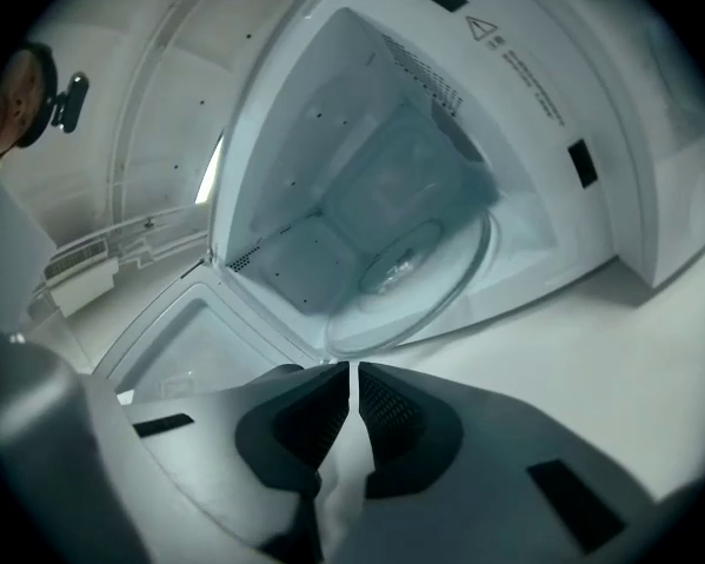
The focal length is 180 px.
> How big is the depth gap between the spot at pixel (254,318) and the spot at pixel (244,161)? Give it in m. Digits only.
0.114
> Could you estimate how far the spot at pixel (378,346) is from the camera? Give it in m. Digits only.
0.172
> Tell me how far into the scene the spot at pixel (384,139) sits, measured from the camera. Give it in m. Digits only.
0.260
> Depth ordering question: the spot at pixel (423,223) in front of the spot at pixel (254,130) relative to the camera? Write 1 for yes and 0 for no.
0
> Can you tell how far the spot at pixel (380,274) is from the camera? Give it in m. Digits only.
0.292
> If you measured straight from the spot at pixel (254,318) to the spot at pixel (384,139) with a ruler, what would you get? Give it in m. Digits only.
0.354
